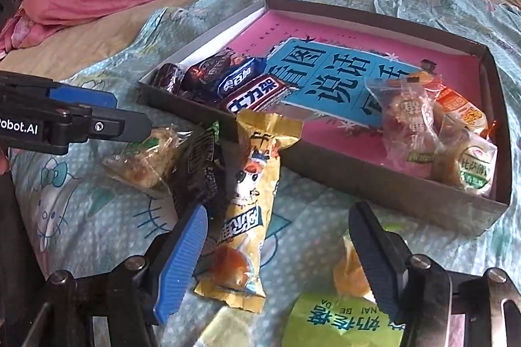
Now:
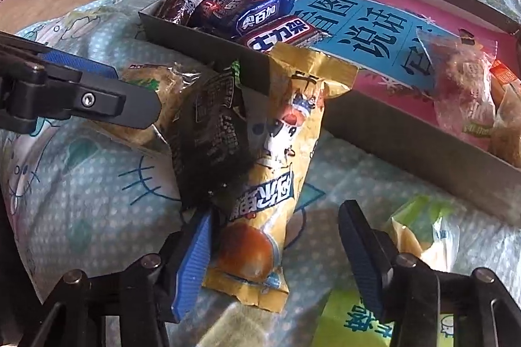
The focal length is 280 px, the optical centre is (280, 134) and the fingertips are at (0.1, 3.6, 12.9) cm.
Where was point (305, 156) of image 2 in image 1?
[269, 194]
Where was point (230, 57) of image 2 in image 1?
[212, 119]
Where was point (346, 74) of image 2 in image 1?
[295, 129]
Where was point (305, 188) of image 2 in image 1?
[274, 218]
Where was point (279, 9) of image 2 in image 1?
[254, 70]
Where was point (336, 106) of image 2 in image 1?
[295, 153]
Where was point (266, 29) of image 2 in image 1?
[242, 91]
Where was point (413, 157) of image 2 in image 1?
[365, 187]
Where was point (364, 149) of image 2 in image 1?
[325, 184]
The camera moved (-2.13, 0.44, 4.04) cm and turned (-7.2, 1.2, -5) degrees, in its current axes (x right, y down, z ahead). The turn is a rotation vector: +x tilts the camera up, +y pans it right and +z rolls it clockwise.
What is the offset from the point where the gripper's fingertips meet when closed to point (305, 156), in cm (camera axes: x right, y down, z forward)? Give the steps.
In image 1: (269, 194)
Lens distortion: small
Corrected for the turn = (269, 194) rotated by (7.2, -1.2, 5) degrees = (260, 157)
Parallax in x = 260 - 305 = -45 px
Pixels from centre = 260 - 280 = -20 px
Depth = (focal length * move right - pixels from centre * move ahead) / parallax = (280 * (-2.13) - (-20) * 4.04) / (-45) = (-596.4 - (-80.8)) / (-45) = -515.6 / (-45) = 11.5 cm
Right of the camera = (x - centre x) * depth / focal length = (305 - 280) * 11.5 / 280 = 1.0 cm
Down from the camera = (y - centre y) * depth / focal length = (156 - 134) * 11.5 / 280 = 0.9 cm
Offset = (right, down, depth) - fingertips = (1.0, 0.9, 11.5) - (0.1, 3.6, 12.9) = (0.9, -2.7, -1.4) cm
Would closing now pinch that exact spot? no
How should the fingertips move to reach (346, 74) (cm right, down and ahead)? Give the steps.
In image 1: (295, 129)
Lens distortion: small
Corrected for the turn = (295, 129) rotated by (7.2, -1.2, 5) degrees = (291, 95)
Parallax in x = 291 - 346 = -55 px
Pixels from centre = 291 - 280 = 11 px
Depth = (focal length * move right - pixels from centre * move ahead) / parallax = (280 * (-2.13) - 11 * 4.04) / (-55) = (-596.4 - 44.44) / (-55) = -640.84 / (-55) = 11.7 cm
Right of the camera ~ 2.9 cm
Down from the camera ~ -2.6 cm
Offset = (right, down, depth) - fingertips = (2.9, -2.6, 11.7) - (0.1, 3.6, 12.9) = (2.8, -6.2, -1.2) cm
Would closing now pinch that exact spot? no
